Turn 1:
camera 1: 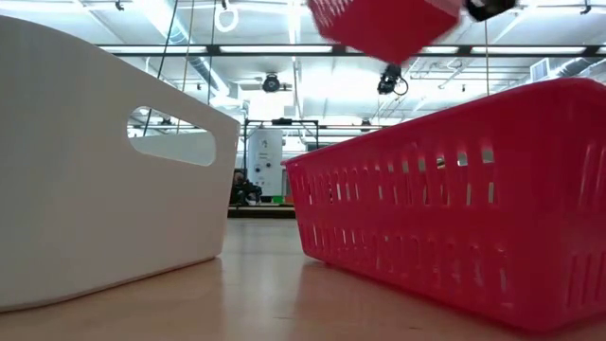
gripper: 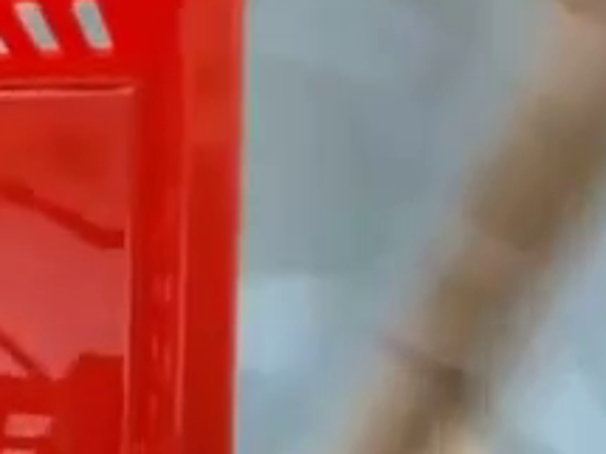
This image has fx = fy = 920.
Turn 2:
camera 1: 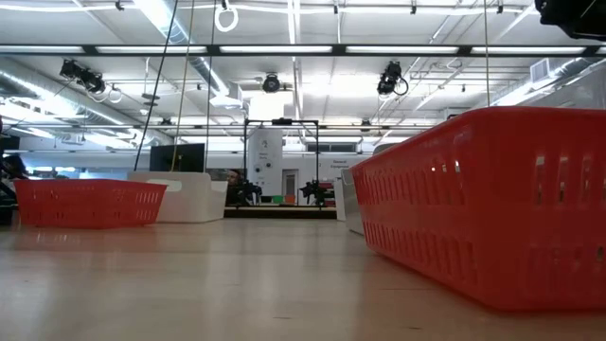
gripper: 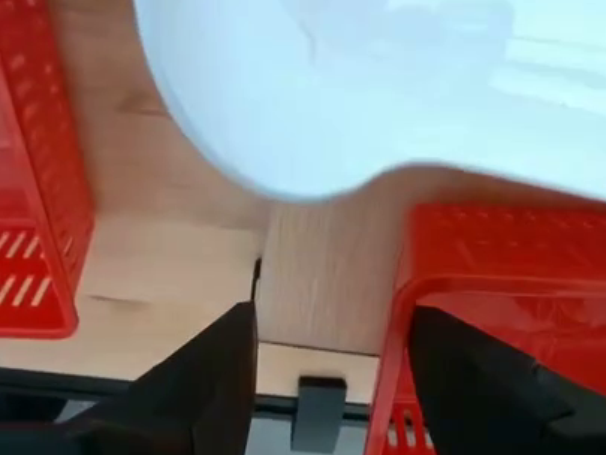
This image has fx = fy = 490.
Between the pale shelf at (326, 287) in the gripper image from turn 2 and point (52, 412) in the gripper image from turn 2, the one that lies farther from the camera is point (52, 412) in the gripper image from turn 2.
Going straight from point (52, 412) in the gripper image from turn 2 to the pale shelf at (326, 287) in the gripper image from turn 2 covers 199 mm.
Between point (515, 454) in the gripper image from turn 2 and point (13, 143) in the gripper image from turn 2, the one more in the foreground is point (515, 454) in the gripper image from turn 2.
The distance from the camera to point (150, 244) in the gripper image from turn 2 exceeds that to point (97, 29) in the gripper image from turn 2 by 44 mm.
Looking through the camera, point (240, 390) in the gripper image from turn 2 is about 82 mm away.
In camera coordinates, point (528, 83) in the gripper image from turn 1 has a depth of 336 mm.
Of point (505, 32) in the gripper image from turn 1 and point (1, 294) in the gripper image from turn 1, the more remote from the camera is point (505, 32) in the gripper image from turn 1.
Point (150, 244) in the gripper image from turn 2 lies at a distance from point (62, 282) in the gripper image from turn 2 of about 57 mm.
